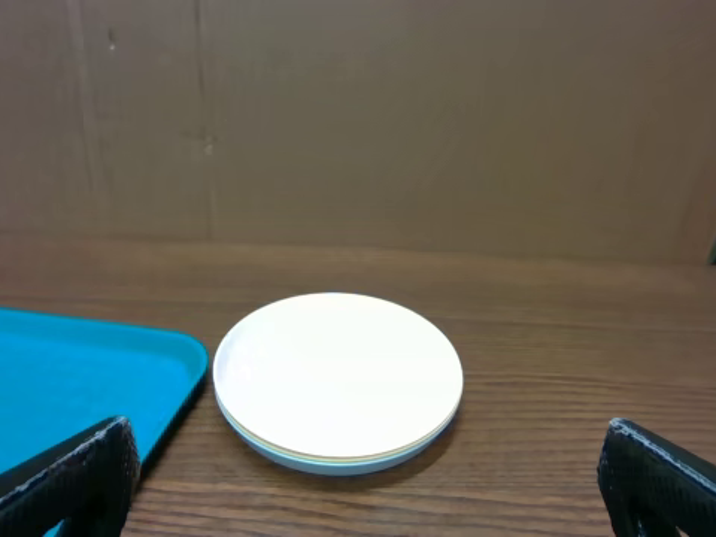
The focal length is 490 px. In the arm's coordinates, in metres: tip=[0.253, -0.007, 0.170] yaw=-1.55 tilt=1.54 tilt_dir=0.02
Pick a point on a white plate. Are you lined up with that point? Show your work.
White plate: pixel (337, 372)
Spot straight below the gripper: below the image
Error right in the image ≈ -0.014 m
Error up in the image ≈ 0.237 m
Image right, in the arm's axes = (cos(yaw), sin(yaw)) = (cos(-1.55), sin(-1.55)) = (0.021, -1.000)
Image up, in the arm's axes = (-sin(yaw), cos(yaw)) = (1.000, 0.021)
Move = error right × image right + error up × image up = -0.014 × (0.021, -1.000) + 0.237 × (1.000, 0.021) = (0.237, 0.019) m
Goal = tip + move = (0.253, -0.007) + (0.237, 0.019) = (0.490, 0.012) m
Distance to move = √(0.237² + 0.019²) = 0.238 m
Lined up (within 0.02 m)? 0.238 ≥ 0.02, so no
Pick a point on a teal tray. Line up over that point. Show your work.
Teal tray: pixel (9, 378)
Spot straight below the gripper: below the image
Error right in the image ≈ -0.265 m
Error up in the image ≈ 0.218 m
Image right, in the arm's axes = (cos(yaw), sin(yaw)) = (cos(-1.55), sin(-1.55)) = (0.021, -1.000)
Image up, in the arm's axes = (-sin(yaw), cos(yaw)) = (1.000, 0.021)
Move = error right × image right + error up × image up = -0.265 × (0.021, -1.000) + 0.218 × (1.000, 0.021) = (0.212, 0.270) m
Goal = tip + move = (0.253, -0.007) + (0.212, 0.270) = (0.465, 0.263) m
Distance to move = √(0.212² + 0.270²) = 0.343 m
Lined up to begin with (within 0.02 m)? 0.343 ≥ 0.02, so no
